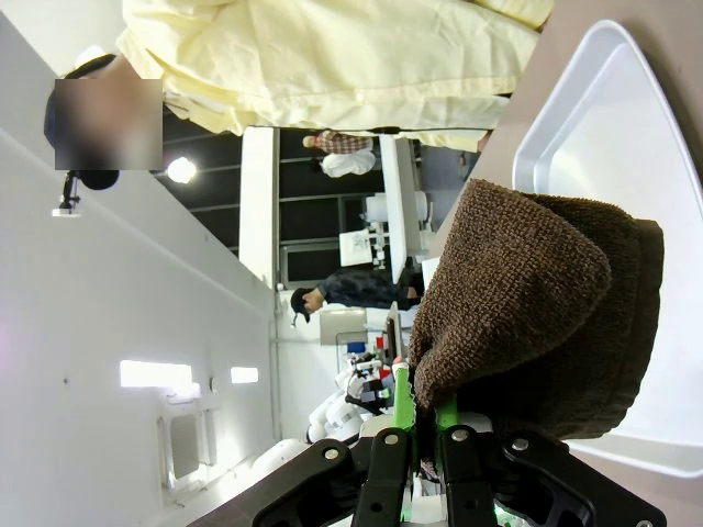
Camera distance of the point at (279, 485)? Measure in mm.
86 mm.

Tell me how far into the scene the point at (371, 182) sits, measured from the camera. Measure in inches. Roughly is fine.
241 in.

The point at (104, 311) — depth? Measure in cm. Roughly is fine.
208 cm.

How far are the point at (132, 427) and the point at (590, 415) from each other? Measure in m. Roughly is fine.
2.65 m.

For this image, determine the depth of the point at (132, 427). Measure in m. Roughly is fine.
2.16 m.

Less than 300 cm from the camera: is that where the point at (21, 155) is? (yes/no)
Yes.

